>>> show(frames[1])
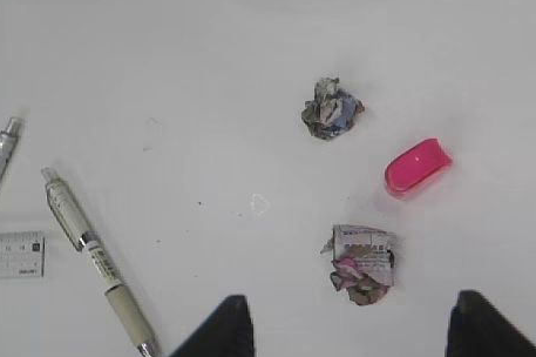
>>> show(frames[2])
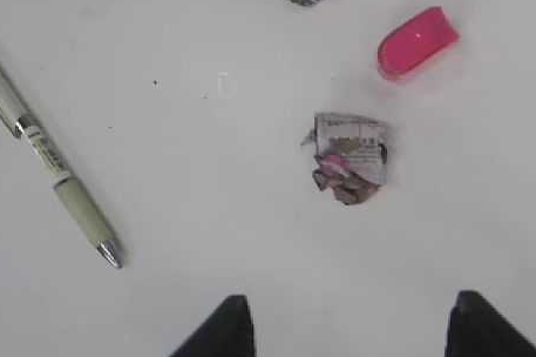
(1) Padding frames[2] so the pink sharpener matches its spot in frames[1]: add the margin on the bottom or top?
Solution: top
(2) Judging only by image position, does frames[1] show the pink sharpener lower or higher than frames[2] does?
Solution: lower
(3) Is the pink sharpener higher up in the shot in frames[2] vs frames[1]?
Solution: yes
